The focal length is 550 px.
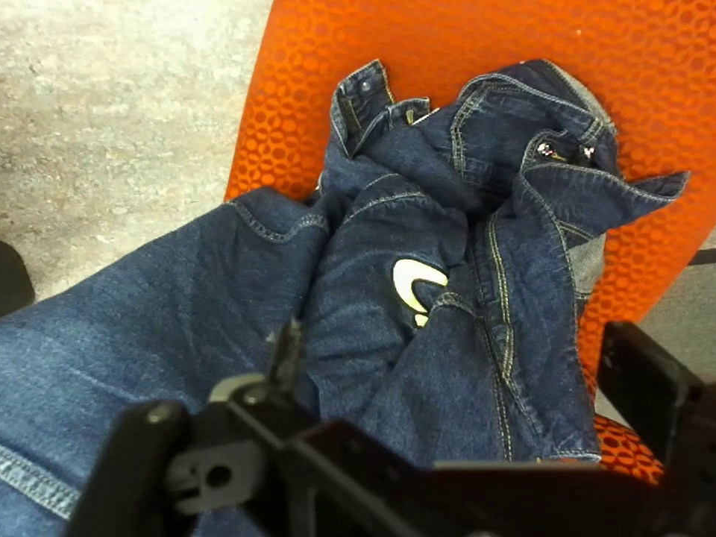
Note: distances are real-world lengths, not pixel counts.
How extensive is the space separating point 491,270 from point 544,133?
19.6 cm

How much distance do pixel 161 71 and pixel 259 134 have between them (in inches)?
26.96

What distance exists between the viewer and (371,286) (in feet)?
1.31

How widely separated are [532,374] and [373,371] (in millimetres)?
114

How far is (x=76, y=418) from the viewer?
11.47 inches

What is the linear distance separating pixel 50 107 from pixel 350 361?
1069 millimetres

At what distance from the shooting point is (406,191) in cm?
46.1

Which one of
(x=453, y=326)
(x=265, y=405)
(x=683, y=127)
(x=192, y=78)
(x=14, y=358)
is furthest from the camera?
(x=192, y=78)

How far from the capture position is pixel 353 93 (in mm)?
507

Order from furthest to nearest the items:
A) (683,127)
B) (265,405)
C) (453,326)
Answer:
1. (683,127)
2. (453,326)
3. (265,405)

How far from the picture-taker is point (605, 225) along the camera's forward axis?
0.53 meters

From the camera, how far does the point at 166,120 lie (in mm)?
1137

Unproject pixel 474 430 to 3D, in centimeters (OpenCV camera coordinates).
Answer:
(7.4, 10.4, 35.0)

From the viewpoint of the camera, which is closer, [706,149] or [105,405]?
[105,405]

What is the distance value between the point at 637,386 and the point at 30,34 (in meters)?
1.28

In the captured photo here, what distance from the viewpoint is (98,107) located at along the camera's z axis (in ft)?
3.70

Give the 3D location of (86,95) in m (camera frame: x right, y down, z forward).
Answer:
(-0.562, -0.358, 1.117)

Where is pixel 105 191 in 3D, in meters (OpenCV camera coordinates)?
(-0.561, -0.172, 1.203)

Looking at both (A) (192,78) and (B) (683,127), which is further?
(A) (192,78)

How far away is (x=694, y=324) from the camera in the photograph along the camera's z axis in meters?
1.34

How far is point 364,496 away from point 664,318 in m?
1.46

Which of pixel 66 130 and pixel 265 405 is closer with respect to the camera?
pixel 265 405

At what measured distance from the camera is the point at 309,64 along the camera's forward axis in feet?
1.66
